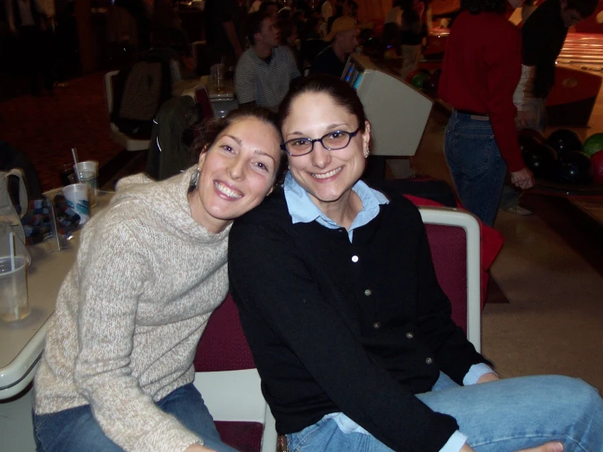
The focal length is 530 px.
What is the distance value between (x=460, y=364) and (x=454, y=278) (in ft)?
0.79

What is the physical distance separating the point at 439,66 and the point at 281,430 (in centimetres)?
893

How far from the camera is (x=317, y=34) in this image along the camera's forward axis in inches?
364

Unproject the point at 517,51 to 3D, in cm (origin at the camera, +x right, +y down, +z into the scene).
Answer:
(91, -73, 223)

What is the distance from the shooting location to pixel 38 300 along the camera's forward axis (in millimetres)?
1385

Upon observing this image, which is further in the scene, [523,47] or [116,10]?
[116,10]

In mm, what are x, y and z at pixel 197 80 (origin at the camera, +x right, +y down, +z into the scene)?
(-935, -1301, 4815)

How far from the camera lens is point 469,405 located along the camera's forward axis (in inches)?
45.9

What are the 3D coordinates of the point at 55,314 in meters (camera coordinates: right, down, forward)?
(-0.58, 0.21, 1.26)

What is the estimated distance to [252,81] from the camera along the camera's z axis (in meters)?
3.92

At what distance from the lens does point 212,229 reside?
4.20 feet

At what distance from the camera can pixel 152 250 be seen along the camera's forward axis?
1.16 metres

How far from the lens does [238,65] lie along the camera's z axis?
388cm

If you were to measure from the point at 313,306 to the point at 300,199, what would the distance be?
0.26 metres

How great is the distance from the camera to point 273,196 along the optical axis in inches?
50.9

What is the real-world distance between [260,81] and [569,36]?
2068 centimetres

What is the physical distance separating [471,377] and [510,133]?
1.32 meters

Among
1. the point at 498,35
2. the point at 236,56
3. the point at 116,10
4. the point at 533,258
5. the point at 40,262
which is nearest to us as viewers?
the point at 40,262

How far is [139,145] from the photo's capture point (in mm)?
3904

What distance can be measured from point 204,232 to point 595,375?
199cm

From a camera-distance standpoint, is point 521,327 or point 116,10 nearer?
point 521,327

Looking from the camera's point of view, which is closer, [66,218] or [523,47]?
[66,218]

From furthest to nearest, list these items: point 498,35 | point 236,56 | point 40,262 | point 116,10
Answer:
point 116,10 → point 236,56 → point 498,35 → point 40,262
